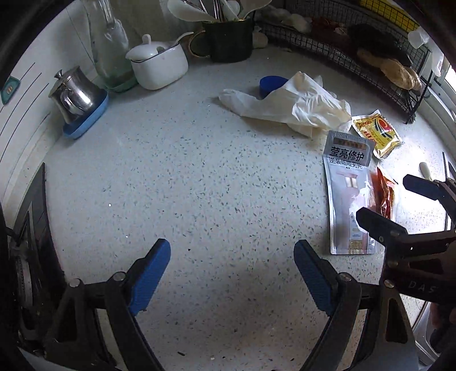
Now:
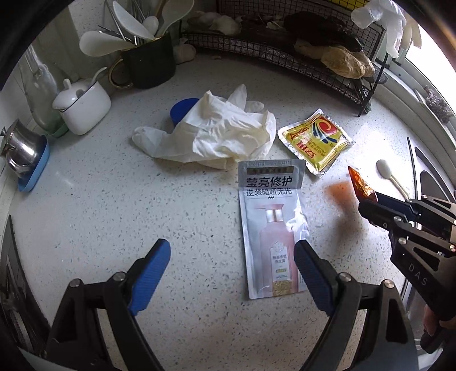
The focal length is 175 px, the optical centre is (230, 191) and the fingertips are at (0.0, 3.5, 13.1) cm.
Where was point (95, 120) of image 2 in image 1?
[171, 78]
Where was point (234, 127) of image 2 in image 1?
[323, 104]
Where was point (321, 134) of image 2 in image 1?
[380, 129]
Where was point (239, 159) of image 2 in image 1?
[328, 129]
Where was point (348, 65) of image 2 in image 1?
[402, 77]
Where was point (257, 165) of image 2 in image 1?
[342, 136]
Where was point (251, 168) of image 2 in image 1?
[337, 138]
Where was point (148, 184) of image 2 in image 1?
[238, 137]
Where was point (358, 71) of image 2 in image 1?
[409, 83]
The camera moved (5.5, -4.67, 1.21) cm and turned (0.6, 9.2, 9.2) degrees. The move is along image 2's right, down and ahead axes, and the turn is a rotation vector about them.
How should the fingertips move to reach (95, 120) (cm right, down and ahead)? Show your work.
In image 1: (171, 78)
Lens distortion: noticeable, but triangulation still works here
Without the rotation = (171, 78) rotated by (-0.6, -9.2, -9.2) degrees = (119, 86)
Parallax in y = 86 - 120 = -34 px
Pixels from centre = 86 - 191 = -105 px
Depth = (focal length × move down - pixels from centre × move ahead) / parallax = (175 × (-4.67) - (-105) × 1.21) / (-34) = (-817.25 - (-127.05)) / (-34) = -690.2 / (-34) = 20.3 cm
Right of the camera ≈ -22.1 cm
Down from the camera ≈ -11.6 cm
Offset = (right, down, depth) - fingertips = (-22.1, -11.6, 20.3) - (0.0, 3.5, 13.1) = (-22.1, -15.1, 7.2) cm
Between the fingers? no
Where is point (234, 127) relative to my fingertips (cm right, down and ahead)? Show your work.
In image 1: (323, 104)
Lens distortion: too large to triangulate
Depth by eye ≈ 15.1 cm
Right of the camera ≈ 0.4 cm
Down from the camera ≈ -5.7 cm
Offset = (right, down, depth) - fingertips = (0.4, -5.7, 15.1) - (0.0, 3.5, 13.1) = (0.4, -9.2, 2.0) cm
Between the fingers? no
